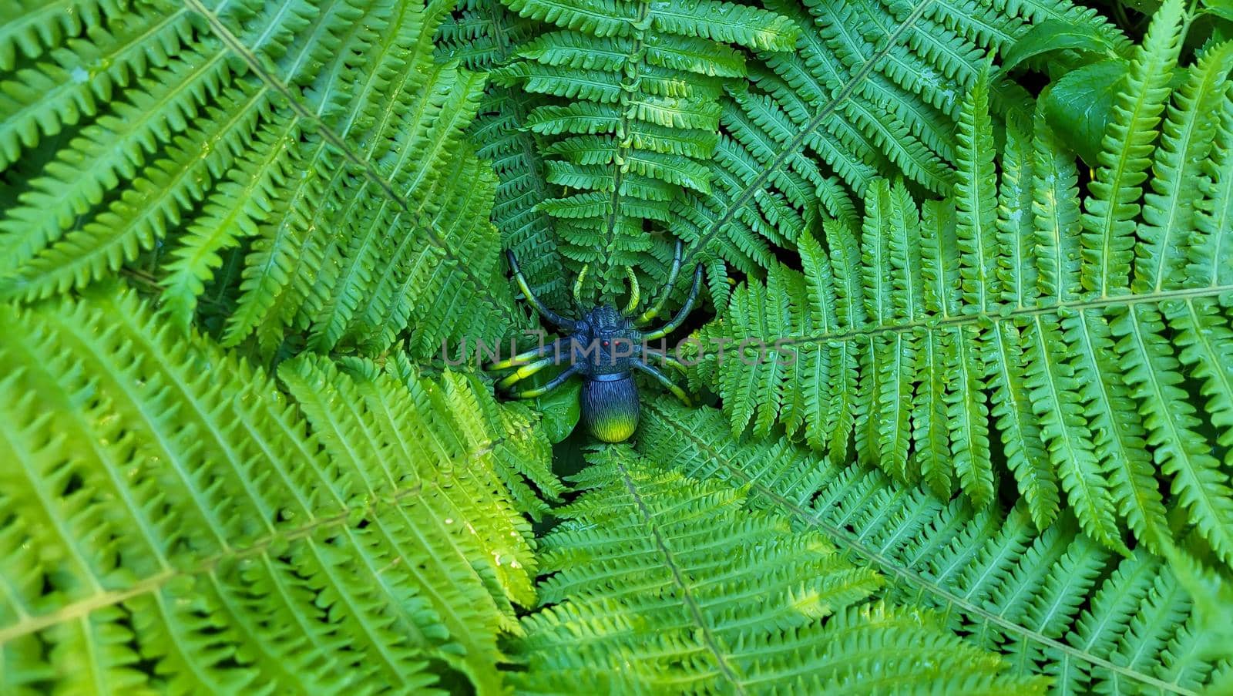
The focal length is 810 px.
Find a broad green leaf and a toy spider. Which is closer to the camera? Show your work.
Broad green leaf: pixel (1057, 42), depth ~ 36.7 cm
Toy spider: pixel (602, 353), depth ~ 46.7 cm
Compare the depths: 36.7 < 46.7
Answer: broad green leaf
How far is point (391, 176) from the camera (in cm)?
35.1
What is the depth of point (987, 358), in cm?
38.0
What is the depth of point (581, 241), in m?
0.456
